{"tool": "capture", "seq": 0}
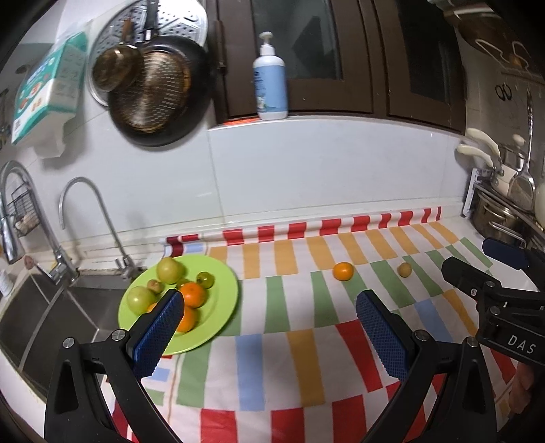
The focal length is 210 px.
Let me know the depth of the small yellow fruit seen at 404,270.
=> 30.9 centimetres
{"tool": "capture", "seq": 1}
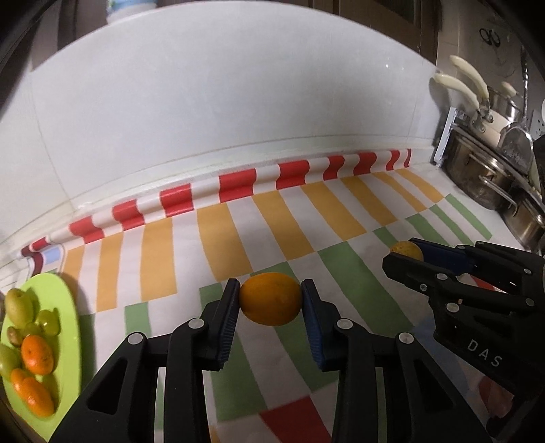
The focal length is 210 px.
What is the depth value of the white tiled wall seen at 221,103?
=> 19.1 centimetres
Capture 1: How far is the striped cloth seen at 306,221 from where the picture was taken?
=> 23.3 centimetres
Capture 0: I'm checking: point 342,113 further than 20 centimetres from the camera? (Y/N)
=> Y
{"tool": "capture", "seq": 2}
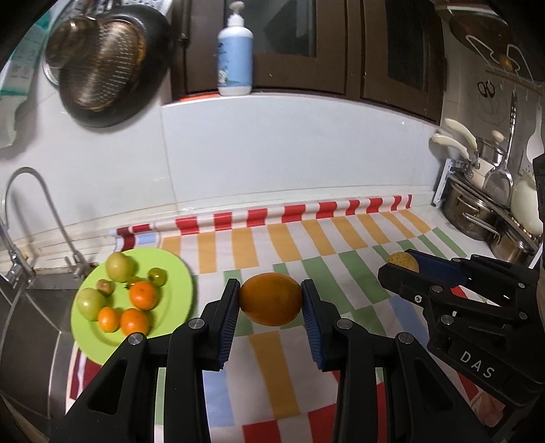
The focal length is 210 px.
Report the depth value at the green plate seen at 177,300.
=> 25.2 centimetres
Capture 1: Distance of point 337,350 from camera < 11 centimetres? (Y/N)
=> Y
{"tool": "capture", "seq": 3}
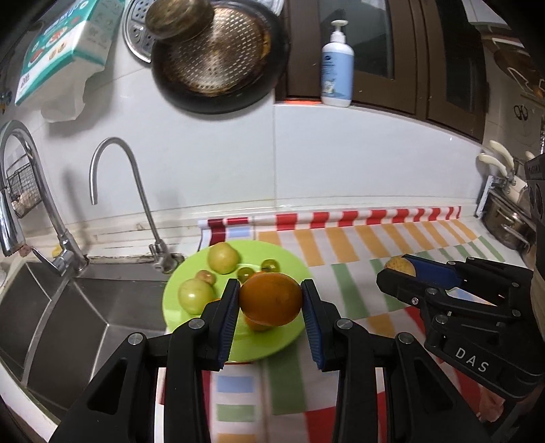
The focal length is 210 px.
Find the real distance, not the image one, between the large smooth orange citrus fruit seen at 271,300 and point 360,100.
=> 45.8 centimetres
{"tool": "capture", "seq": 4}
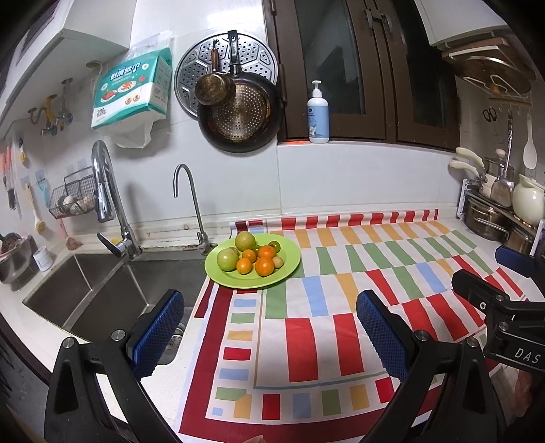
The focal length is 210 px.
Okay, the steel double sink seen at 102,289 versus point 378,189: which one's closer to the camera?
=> the steel double sink seen at 102,289
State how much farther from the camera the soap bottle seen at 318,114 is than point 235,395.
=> 29.0 centimetres
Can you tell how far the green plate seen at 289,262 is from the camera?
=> 45.1 centimetres
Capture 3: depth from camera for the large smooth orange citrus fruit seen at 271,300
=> 10.5 centimetres
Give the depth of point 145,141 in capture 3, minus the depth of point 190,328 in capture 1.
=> 24.3 centimetres
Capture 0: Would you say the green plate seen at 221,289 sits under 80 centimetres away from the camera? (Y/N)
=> Y
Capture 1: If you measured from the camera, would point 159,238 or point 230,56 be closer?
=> point 230,56
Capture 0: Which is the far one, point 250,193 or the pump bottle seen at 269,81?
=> point 250,193
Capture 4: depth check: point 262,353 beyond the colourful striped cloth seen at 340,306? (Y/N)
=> N
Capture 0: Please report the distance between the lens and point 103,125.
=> 30.1 centimetres
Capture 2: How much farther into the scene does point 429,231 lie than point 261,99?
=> 9.8 centimetres
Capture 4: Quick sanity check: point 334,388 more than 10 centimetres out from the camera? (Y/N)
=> Y
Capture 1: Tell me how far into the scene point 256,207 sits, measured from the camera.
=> 24.8 centimetres
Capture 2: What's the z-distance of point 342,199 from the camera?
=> 42.6 centimetres
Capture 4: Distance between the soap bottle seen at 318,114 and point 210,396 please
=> 64.9 centimetres
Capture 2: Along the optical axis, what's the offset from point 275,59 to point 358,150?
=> 8.4 centimetres
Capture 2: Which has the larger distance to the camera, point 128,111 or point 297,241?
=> point 297,241
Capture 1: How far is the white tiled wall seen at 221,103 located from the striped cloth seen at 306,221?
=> 16.4 centimetres
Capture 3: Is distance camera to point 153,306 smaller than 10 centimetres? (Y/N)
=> N
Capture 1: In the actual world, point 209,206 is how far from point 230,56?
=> 17.9 centimetres
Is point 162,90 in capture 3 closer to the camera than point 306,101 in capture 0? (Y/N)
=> Y
